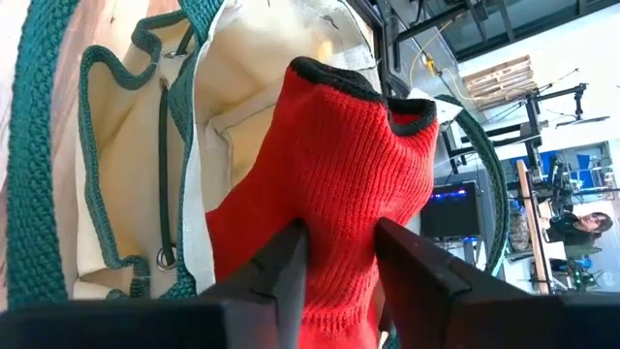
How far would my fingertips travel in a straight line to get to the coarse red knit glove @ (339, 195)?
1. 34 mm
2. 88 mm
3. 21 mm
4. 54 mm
3.
